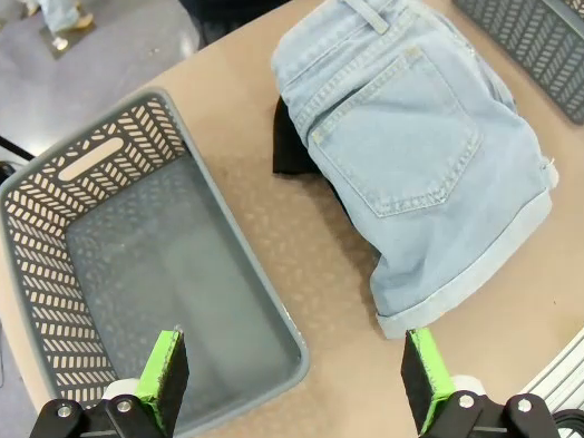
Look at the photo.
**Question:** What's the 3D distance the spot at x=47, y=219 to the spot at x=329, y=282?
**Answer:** 33.9 centimetres

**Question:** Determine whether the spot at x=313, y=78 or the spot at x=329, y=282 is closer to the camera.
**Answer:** the spot at x=313, y=78

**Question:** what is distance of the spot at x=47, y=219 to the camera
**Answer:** 42.4 centimetres

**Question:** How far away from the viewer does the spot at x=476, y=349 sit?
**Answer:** 38.4 centimetres

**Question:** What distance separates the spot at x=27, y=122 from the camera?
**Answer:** 162.7 centimetres

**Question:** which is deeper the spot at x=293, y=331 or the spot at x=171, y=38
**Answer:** the spot at x=171, y=38

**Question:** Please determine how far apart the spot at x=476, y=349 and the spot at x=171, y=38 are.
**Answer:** 176.0 centimetres

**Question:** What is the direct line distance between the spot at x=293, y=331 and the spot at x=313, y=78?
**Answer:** 22.3 centimetres

